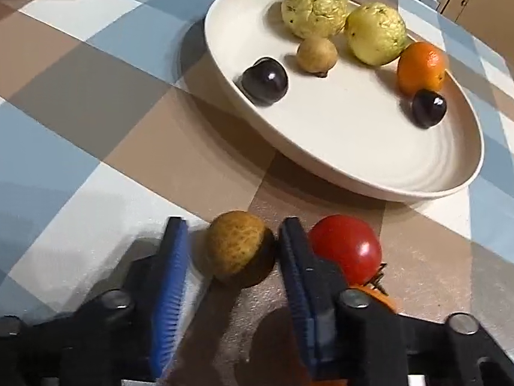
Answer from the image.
Does `assert z(the orange at pixel [423, 65]) <= z(the brown round fruit at pixel [236, 235])` pass, with z the distance along the camera's optical axis?
No
Which way does the orange at pixel [423, 65] slide in the picture if it's pulled away from the brown round fruit at pixel [236, 235], left or right?
Right
A rope from the camera is just long enough to reach the brown round fruit at pixel [236, 235]. Would it reach the orange at pixel [423, 65] too?
No
With the least rotation, the arm should get the plate at pixel [346, 124] off the edge of the image. Should the camera yaw right or left?
Left
If you reflected this image in a mirror held along its bottom edge, would the reflection show the small brown fruit at pixel [316, 54] to the right or left of the brown round fruit at pixel [236, 235]?
Right
To centre the orange at pixel [423, 65] in the next shot, should the wrist yaw right or left?
Right
